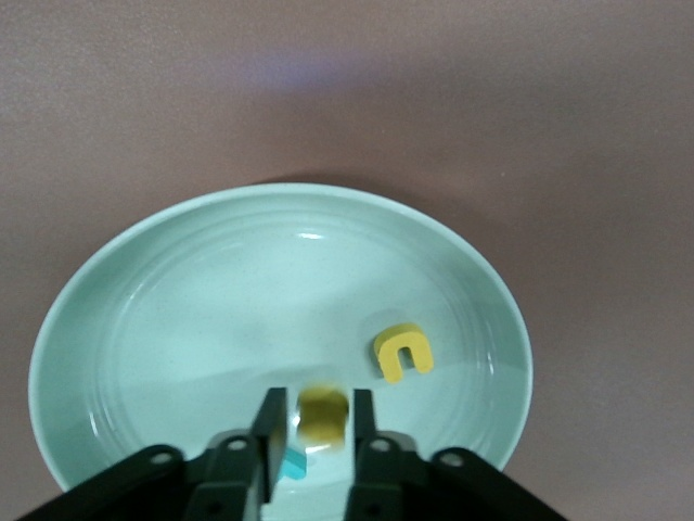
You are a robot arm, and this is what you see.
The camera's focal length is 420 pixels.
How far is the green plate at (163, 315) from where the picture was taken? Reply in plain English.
Close to 6.6 inches.
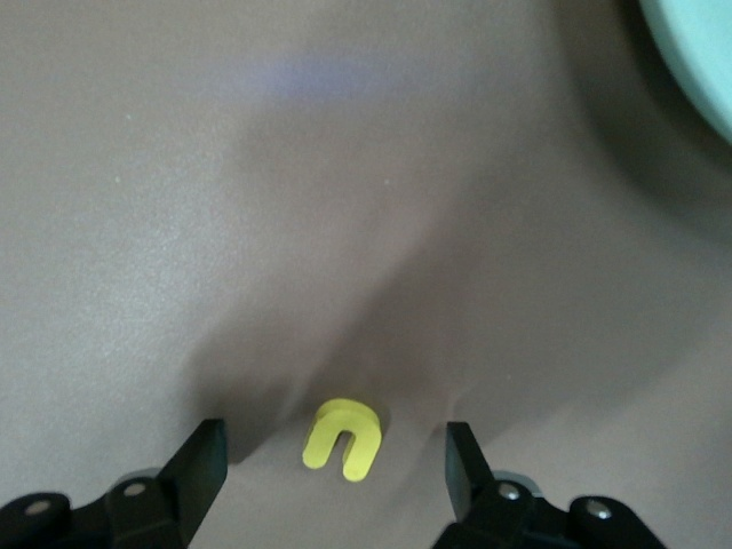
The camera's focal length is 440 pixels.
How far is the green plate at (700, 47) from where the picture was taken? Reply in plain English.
Close to 4.2 inches.
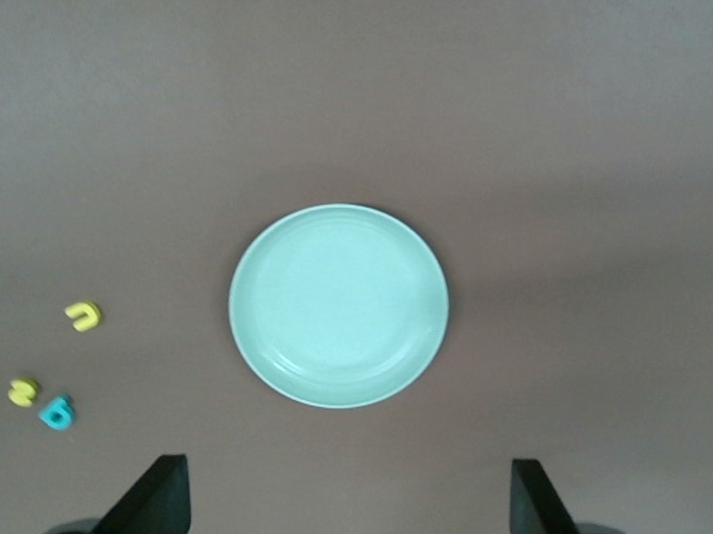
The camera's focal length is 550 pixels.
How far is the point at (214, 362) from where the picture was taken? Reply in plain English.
Close to 21.2 inches.
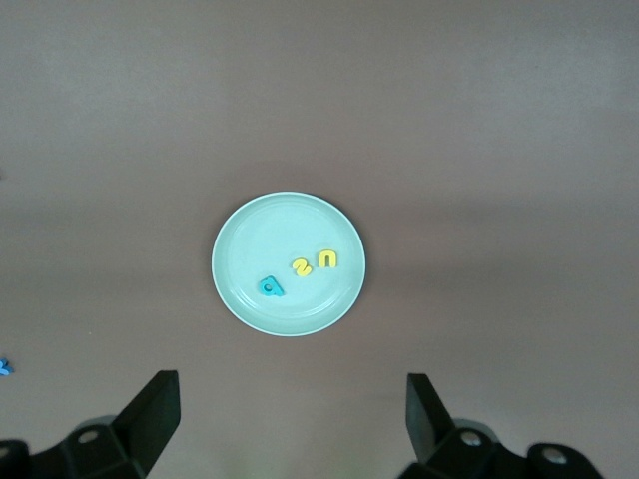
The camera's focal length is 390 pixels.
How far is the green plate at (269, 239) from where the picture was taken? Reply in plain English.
Close to 20.0 inches.
